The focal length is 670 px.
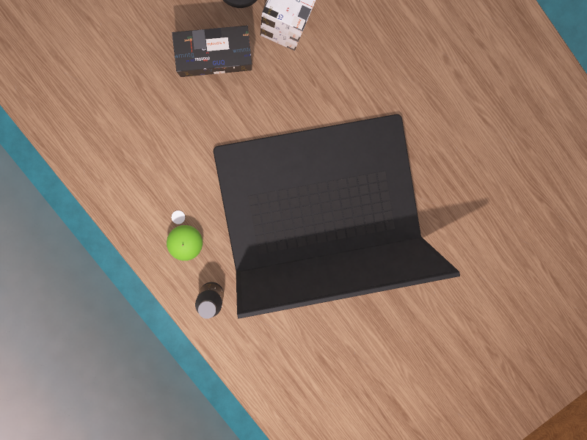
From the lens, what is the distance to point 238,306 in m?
1.076

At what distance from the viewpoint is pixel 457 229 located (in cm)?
129.1

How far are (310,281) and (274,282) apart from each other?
0.213 feet

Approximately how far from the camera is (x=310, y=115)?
4.116ft

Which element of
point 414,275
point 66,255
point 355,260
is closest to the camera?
point 414,275

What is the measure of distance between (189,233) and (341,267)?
0.917 ft

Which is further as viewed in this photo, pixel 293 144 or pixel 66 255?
pixel 66 255

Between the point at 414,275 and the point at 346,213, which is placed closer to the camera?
the point at 414,275

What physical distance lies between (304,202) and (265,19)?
344mm

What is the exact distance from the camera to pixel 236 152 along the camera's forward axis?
123.9 centimetres

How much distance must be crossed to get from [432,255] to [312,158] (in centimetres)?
28.6

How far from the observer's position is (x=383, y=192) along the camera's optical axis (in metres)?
1.263

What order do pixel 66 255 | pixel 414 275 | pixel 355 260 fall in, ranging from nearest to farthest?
pixel 414 275
pixel 355 260
pixel 66 255

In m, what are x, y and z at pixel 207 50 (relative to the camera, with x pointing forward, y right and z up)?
(1.158, -0.149, 0.293)

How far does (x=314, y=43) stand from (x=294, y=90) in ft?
0.309

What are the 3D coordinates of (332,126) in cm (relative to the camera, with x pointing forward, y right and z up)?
(124.7, 7.3, 17.5)

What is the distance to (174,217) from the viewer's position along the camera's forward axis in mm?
1251

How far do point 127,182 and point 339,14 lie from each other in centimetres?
50.4

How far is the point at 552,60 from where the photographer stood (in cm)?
127.6

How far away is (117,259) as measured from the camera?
2.028 meters

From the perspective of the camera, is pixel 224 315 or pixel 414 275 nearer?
pixel 414 275

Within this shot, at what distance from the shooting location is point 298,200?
1.253 metres

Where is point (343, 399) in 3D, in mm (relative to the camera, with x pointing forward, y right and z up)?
(1304, 97, -350)
